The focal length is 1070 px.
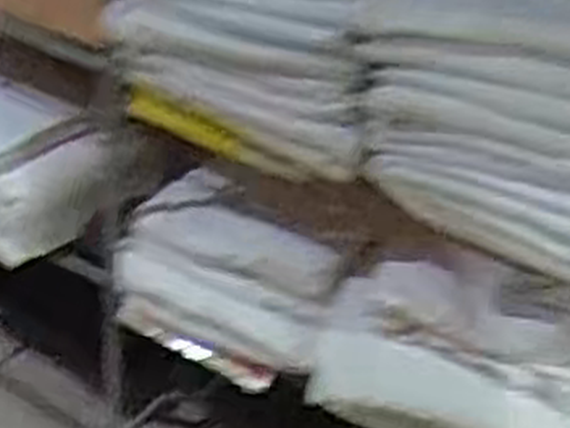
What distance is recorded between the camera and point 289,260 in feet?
4.603

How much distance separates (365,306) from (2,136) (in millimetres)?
712

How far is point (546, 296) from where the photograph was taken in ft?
4.001

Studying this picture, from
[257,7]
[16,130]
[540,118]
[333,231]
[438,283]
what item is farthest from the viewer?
[16,130]

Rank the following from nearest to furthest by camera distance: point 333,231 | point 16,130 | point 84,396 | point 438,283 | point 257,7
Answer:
point 257,7
point 438,283
point 333,231
point 16,130
point 84,396

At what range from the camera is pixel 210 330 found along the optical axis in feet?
4.719

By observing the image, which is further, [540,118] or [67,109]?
[67,109]

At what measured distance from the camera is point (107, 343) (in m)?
1.860

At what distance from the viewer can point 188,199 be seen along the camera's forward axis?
1.520 meters

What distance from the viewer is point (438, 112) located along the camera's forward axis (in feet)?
3.578

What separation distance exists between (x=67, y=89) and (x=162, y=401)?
560 millimetres

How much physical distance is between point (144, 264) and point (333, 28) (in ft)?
1.553

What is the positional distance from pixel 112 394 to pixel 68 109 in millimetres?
511

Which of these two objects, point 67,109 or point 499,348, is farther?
point 67,109

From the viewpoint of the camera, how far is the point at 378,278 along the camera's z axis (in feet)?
4.407

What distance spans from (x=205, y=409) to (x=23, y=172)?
1.659ft

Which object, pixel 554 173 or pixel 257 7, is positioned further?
pixel 257 7

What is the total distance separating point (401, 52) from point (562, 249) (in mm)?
253

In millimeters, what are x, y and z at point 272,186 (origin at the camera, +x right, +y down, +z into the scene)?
(-18, -39, 1498)

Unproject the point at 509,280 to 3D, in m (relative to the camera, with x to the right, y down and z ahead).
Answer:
(0.270, 0.079, 1.308)

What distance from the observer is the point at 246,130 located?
1251 millimetres

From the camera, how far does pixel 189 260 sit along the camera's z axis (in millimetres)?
1434

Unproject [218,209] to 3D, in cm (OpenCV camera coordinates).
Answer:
(-9.3, -0.7, 150.1)
